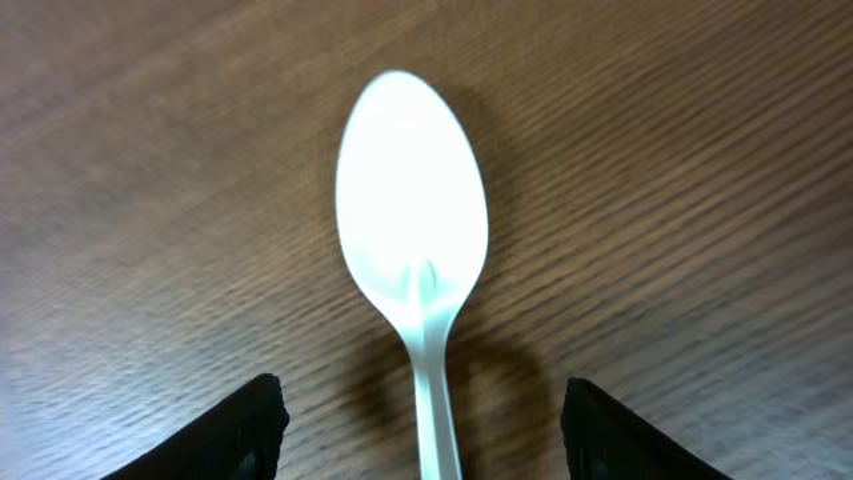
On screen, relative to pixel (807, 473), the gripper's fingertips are higher.
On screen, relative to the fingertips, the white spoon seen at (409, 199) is higher.
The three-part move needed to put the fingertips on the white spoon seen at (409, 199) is 3 millimetres to the left, 34 millimetres up and 34 millimetres forward.
